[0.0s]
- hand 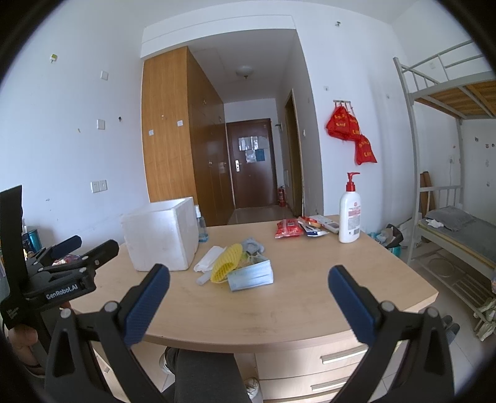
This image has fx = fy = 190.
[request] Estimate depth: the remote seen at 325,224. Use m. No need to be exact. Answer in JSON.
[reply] {"value_m": 0.61}
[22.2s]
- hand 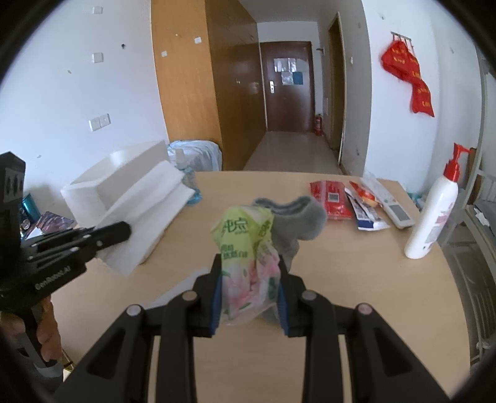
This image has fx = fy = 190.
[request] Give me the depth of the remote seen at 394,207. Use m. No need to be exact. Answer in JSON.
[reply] {"value_m": 0.30}
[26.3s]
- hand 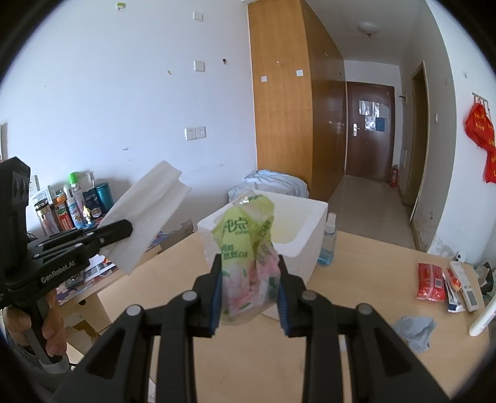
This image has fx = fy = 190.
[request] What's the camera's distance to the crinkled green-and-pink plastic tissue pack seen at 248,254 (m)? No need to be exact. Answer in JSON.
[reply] {"value_m": 0.10}
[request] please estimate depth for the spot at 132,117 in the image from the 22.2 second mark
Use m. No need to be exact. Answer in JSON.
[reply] {"value_m": 1.20}
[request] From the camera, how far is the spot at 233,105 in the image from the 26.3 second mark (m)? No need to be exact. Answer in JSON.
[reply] {"value_m": 1.44}
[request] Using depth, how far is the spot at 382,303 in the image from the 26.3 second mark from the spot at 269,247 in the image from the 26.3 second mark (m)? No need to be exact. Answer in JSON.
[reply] {"value_m": 0.35}
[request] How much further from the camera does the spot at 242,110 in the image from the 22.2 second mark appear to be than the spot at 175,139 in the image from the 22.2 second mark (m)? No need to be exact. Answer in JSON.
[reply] {"value_m": 0.38}
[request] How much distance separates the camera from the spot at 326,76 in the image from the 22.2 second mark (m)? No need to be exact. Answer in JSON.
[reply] {"value_m": 2.39}
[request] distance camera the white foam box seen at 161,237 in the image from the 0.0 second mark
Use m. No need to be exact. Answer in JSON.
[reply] {"value_m": 0.43}
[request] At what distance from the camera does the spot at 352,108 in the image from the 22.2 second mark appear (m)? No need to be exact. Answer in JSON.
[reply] {"value_m": 1.46}
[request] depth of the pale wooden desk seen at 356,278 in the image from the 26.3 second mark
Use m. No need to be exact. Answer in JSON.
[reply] {"value_m": 0.36}
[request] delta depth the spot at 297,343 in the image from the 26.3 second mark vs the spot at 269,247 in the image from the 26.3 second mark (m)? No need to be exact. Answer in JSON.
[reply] {"value_m": 0.13}
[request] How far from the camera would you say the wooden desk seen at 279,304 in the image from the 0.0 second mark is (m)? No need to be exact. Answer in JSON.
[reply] {"value_m": 0.30}
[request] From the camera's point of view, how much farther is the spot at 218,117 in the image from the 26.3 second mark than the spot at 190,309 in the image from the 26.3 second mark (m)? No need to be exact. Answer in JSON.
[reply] {"value_m": 1.28}
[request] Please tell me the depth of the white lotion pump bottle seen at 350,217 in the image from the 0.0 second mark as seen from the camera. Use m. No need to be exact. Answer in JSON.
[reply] {"value_m": 0.47}
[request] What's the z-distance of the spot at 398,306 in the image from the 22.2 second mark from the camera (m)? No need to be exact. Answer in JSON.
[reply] {"value_m": 0.17}
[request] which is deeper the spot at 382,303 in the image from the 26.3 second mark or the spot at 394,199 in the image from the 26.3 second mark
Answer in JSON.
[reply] {"value": "spot at 394,199 in the image from the 26.3 second mark"}
